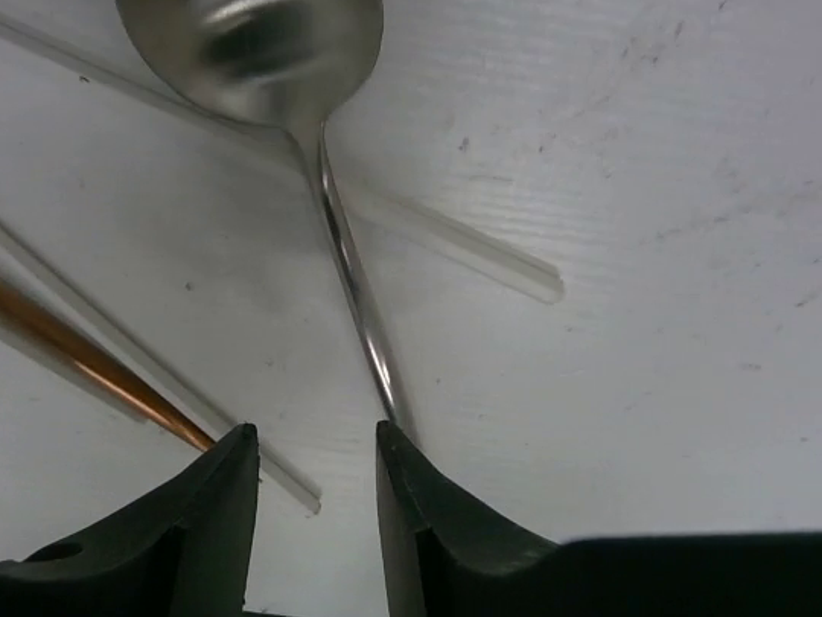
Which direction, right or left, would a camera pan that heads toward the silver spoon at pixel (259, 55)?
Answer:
left
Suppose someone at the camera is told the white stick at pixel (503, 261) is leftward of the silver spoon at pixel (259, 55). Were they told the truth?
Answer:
no
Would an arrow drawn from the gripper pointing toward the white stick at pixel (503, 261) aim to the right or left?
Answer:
right
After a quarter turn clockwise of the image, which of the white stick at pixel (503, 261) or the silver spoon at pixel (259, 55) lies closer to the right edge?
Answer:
the silver spoon
